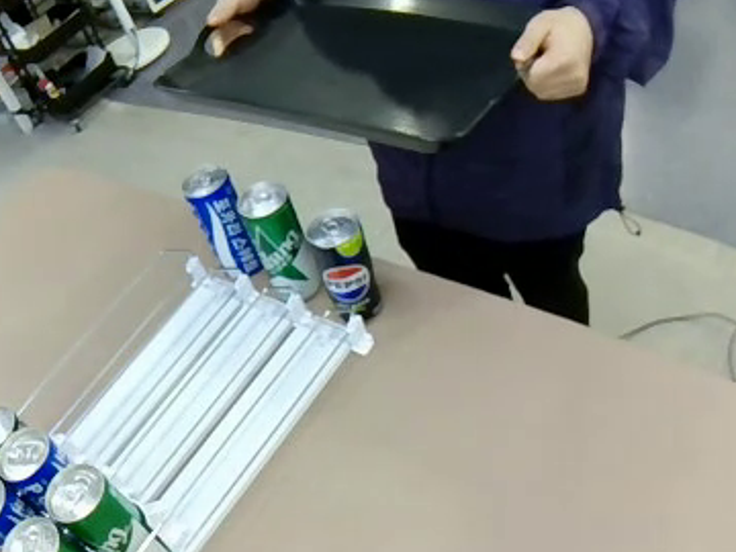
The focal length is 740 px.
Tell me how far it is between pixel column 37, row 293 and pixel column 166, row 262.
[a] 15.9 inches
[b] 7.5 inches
b
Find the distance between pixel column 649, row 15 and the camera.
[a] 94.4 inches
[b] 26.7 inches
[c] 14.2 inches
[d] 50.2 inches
b
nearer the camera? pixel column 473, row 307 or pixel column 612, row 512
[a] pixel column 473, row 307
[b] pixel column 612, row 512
b
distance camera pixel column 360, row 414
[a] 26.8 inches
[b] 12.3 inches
a
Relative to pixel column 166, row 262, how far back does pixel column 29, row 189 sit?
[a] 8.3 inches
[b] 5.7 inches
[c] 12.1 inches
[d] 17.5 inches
a
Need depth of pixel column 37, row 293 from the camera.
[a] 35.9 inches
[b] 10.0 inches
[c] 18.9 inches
a
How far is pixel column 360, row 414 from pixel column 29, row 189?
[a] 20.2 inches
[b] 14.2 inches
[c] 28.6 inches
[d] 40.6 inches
c
